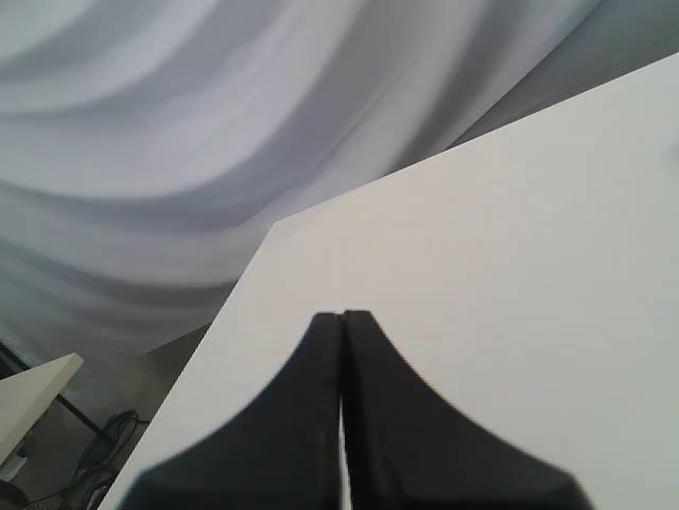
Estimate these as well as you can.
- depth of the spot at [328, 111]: 48.3 centimetres
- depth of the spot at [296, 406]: 7.6 centimetres
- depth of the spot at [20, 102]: 49.6 centimetres
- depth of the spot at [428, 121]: 49.7 centimetres
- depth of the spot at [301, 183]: 53.1 centimetres
